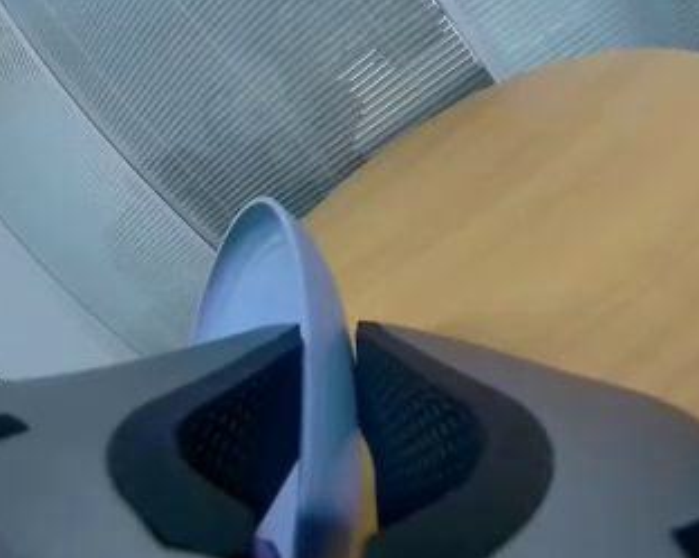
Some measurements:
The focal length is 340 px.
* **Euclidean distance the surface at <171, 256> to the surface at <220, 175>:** 46.8 centimetres
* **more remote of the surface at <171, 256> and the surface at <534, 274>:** The surface at <171, 256>
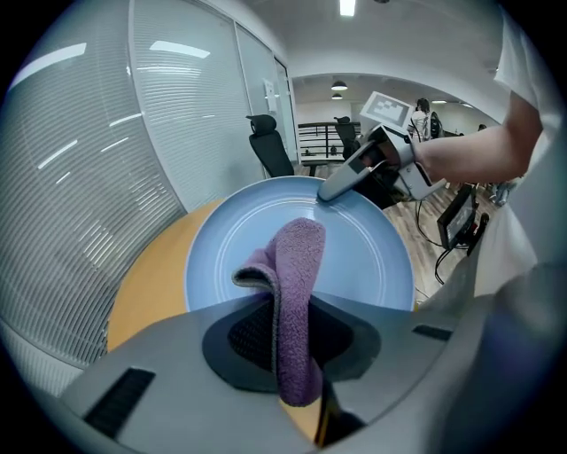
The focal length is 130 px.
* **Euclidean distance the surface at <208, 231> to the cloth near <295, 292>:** 12.7 centimetres
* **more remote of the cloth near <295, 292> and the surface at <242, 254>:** The surface at <242, 254>
